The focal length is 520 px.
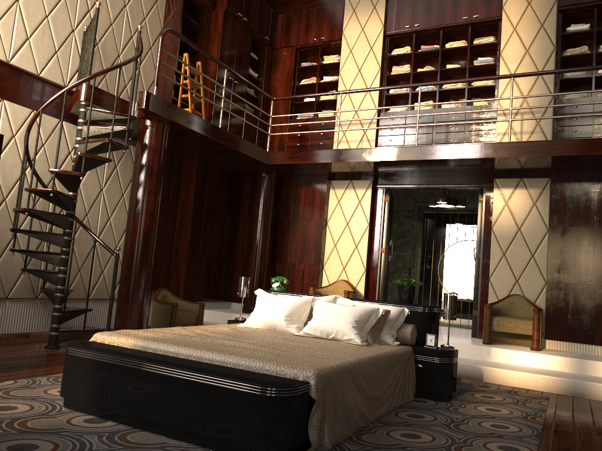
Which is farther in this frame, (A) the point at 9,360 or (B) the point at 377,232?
(B) the point at 377,232

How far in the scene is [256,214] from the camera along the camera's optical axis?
22.8 ft

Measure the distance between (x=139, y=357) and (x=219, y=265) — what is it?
4563mm

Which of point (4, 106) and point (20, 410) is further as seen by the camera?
point (4, 106)

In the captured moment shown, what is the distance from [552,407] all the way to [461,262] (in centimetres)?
425

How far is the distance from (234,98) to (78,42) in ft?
7.16

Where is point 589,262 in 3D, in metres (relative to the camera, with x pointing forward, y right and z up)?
(5.44, 3.01, -0.38)

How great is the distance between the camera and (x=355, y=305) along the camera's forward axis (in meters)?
4.03

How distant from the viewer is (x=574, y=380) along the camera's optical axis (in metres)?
4.41

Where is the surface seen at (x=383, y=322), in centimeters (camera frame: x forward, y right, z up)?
(375, 59, -70)

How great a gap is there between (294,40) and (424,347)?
5.39 meters

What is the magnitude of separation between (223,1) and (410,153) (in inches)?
126

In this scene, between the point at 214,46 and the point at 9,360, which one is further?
the point at 214,46

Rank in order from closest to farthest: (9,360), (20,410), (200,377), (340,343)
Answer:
(200,377)
(20,410)
(340,343)
(9,360)

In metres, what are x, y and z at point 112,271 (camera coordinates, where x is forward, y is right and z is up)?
(5.80, -2.10, -0.51)

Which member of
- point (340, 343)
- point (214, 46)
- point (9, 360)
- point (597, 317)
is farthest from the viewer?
point (214, 46)

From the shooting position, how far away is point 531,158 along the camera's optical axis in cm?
529

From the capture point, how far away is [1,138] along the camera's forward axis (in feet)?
11.1

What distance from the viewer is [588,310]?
212 inches

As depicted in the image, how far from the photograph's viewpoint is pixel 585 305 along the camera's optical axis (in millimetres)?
5411

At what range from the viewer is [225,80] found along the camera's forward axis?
5.88 m

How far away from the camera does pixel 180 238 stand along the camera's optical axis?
664 centimetres

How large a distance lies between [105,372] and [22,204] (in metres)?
2.91
